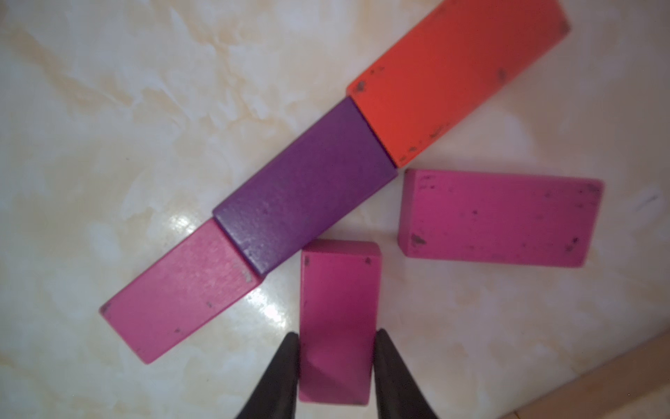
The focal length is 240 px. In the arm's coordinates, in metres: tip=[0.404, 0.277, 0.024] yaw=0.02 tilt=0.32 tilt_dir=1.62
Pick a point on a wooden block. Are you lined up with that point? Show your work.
Wooden block: pixel (478, 41)
Going straight down, the gripper lands at: (333, 344)
Offset right in the image ≈ 0.043 m
Offset up in the image ≈ 0.100 m
Image right, in the arm's axes = (cos(yaw), sin(yaw)) = (cos(0.02), sin(0.02)) = (1.000, 0.020)
Image up, in the arm's axes = (-sin(yaw), cos(yaw)) = (-0.020, 1.000)
Move = offset right × image right + offset up × image up = 0.043 × (1.000, 0.020) + 0.100 × (-0.020, 1.000) = (0.041, 0.101) m
Target = tip + move = (0.404, 0.277) + (0.041, 0.101) = (0.445, 0.378) m
Length of the move = √(0.041² + 0.101²) = 0.109 m
Lined up (within 0.02 m)? 0.109 ≥ 0.02, so no
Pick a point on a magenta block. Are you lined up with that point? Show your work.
Magenta block: pixel (478, 217)
Going straight down, the gripper lands at: (333, 344)
Offset right in the image ≈ 0.049 m
Offset up in the image ≈ 0.050 m
Image right, in the arm's axes = (cos(yaw), sin(yaw)) = (cos(0.02), sin(0.02)) = (1.000, 0.020)
Image up, in the arm's axes = (-sin(yaw), cos(yaw)) = (-0.020, 1.000)
Move = offset right × image right + offset up × image up = 0.049 × (1.000, 0.020) + 0.050 × (-0.020, 1.000) = (0.048, 0.051) m
Target = tip + move = (0.404, 0.277) + (0.048, 0.051) = (0.452, 0.328) m
Length of the move = √(0.048² + 0.051²) = 0.070 m
Lined up (within 0.02 m)? 0.070 ≥ 0.02, so no
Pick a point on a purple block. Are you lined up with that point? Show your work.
Purple block: pixel (333, 166)
Going straight down, the gripper lands at: (333, 344)
Offset right in the image ≈ 0.000 m
Offset up in the image ≈ 0.066 m
Image right, in the arm's axes = (cos(yaw), sin(yaw)) = (cos(0.02), sin(0.02)) = (1.000, 0.020)
Image up, in the arm's axes = (-sin(yaw), cos(yaw)) = (-0.020, 1.000)
Move = offset right × image right + offset up × image up = 0.000 × (1.000, 0.020) + 0.066 × (-0.020, 1.000) = (-0.001, 0.066) m
Target = tip + move = (0.404, 0.277) + (-0.001, 0.066) = (0.403, 0.343) m
Length of the move = √((-0.001)² + 0.066²) = 0.066 m
Lined up (within 0.02 m)? 0.066 ≥ 0.02, so no
